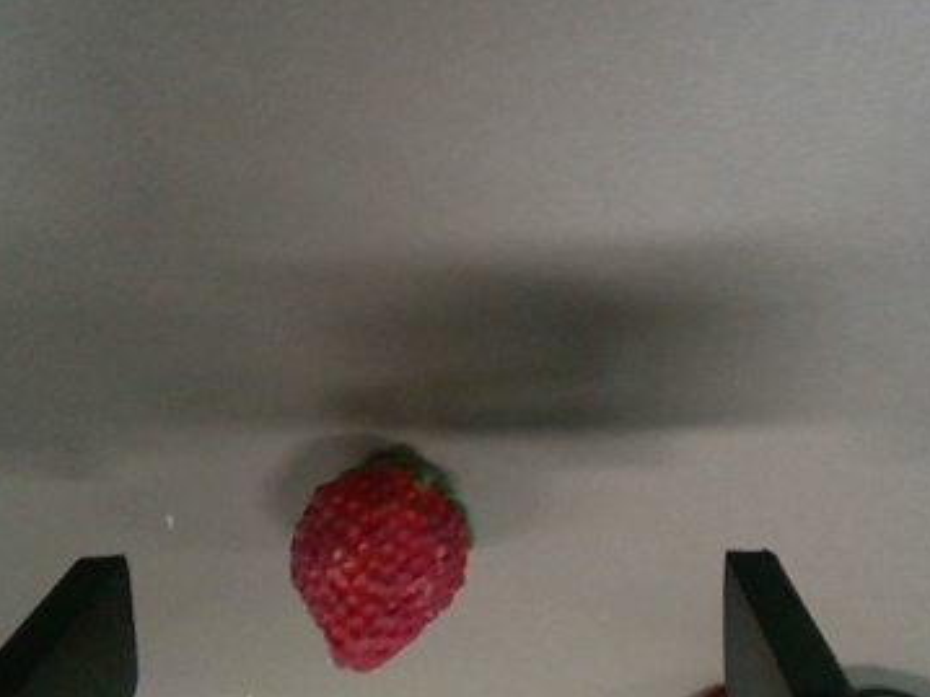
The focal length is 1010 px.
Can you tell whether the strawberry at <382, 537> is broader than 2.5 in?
no
